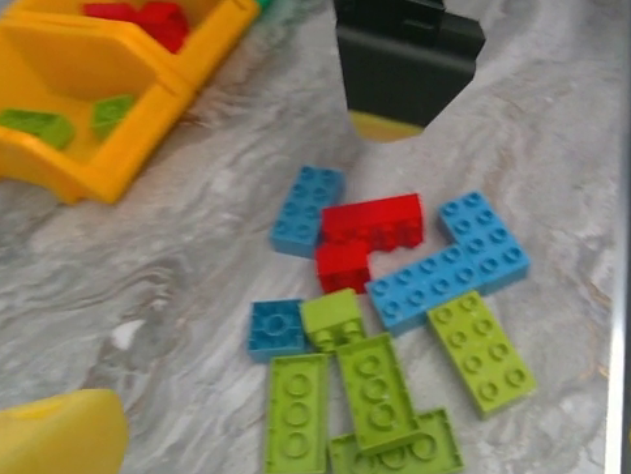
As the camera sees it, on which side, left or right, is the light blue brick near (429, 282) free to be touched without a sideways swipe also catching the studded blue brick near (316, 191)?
right
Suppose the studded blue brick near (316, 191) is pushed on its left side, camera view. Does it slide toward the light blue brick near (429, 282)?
yes
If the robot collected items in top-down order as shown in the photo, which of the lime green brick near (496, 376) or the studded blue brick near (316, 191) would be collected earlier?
the studded blue brick
